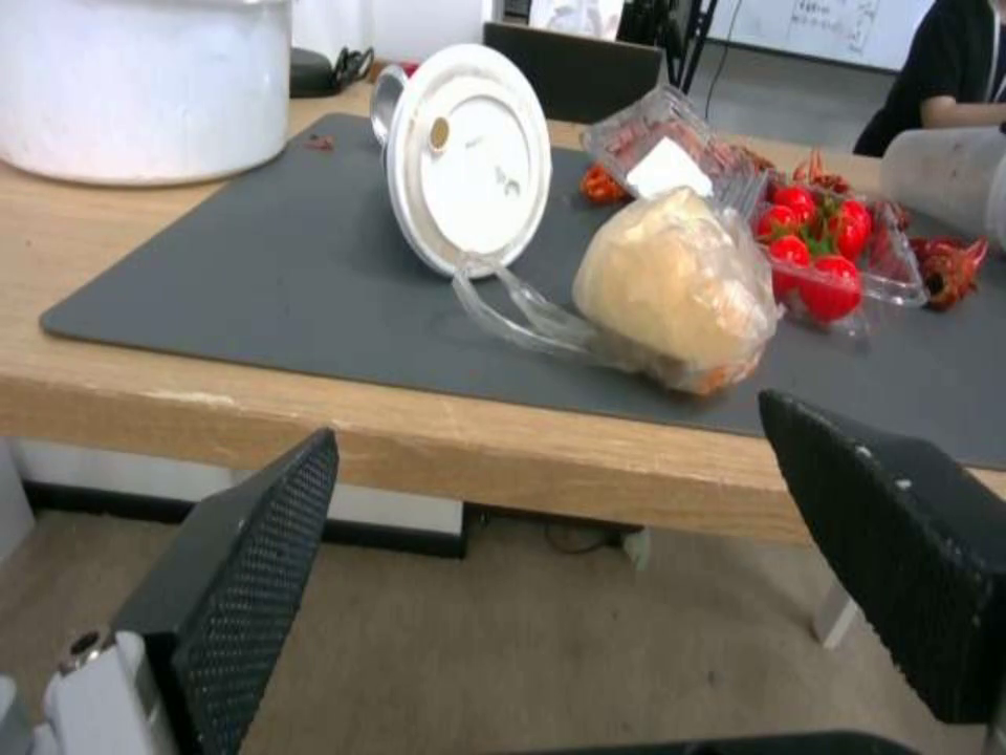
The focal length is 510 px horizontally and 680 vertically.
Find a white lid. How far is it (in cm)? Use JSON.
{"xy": [469, 155], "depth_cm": 25.7}
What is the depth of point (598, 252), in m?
0.221
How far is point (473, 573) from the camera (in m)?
1.083
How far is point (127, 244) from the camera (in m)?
0.275
